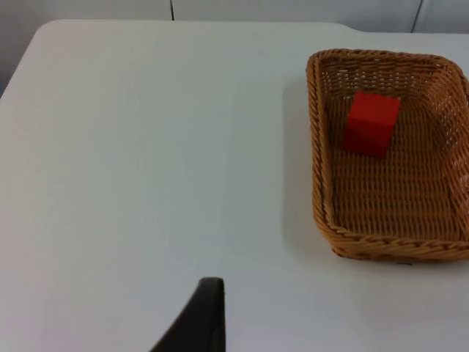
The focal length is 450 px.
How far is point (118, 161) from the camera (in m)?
0.529
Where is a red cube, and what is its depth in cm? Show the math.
Location: (371, 119)
Endpoints: (364, 153), (377, 94)
Size in pixels = √((377 - 364)² + (153 - 94)²) = 60 px
True size ≈ 6.8 cm
Distance = focal length × true size / size in pixels = 450 × 6.8 / 60 = 51.0 cm
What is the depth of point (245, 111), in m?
0.594
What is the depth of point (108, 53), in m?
0.669
